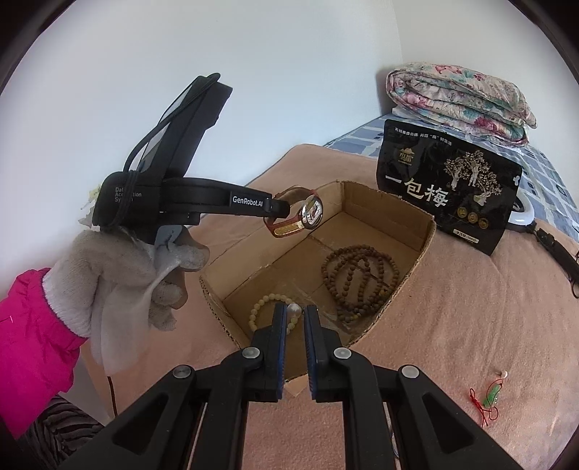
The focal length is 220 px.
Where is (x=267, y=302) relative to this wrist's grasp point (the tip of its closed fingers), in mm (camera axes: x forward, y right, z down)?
(139, -29, 26)

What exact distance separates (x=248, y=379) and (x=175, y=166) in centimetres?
11.4

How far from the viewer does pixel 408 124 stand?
0.266m

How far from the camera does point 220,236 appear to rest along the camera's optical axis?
0.388 metres

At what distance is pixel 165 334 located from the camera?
0.879 ft

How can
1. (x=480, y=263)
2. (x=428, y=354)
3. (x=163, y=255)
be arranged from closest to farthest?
(x=163, y=255)
(x=428, y=354)
(x=480, y=263)

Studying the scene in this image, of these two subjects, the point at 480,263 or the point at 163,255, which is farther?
the point at 480,263

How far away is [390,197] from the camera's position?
28.4 centimetres

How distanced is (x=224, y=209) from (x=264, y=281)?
7.20 inches

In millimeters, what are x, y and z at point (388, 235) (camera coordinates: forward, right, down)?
(311, 146, -23)

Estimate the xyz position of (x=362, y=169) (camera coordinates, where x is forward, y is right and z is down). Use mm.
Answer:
(465, 163, -185)

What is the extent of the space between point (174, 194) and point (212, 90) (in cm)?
7.5

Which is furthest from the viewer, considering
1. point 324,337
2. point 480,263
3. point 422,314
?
point 480,263

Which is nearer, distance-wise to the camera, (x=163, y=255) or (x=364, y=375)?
(x=364, y=375)

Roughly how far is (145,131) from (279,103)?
34.1 centimetres

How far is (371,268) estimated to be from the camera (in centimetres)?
27.6

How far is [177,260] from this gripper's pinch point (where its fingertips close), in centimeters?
8.1

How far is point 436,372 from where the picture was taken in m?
0.170

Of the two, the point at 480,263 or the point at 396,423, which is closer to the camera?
the point at 396,423

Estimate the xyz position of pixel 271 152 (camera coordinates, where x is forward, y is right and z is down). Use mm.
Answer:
(534, -49, -256)

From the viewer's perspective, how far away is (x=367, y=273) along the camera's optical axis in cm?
27.1

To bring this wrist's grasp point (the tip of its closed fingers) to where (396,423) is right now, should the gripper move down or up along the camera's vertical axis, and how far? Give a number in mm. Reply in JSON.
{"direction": "down", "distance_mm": 18}

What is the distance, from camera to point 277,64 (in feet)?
1.349

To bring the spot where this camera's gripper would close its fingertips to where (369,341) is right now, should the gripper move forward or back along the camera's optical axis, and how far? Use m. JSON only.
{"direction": "forward", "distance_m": 0.087}

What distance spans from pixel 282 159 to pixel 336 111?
32.4 centimetres

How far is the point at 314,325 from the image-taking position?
0.092m

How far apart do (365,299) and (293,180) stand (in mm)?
330
